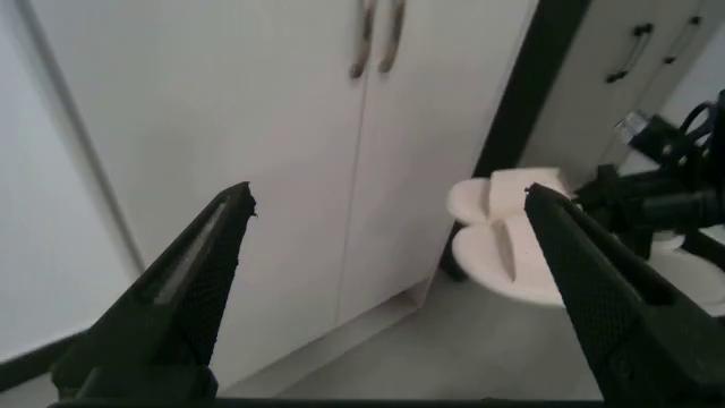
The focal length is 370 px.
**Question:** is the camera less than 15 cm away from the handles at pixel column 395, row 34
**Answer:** No

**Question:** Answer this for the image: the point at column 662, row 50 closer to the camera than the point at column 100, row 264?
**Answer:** No

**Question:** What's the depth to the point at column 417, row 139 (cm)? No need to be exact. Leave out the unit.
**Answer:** 43

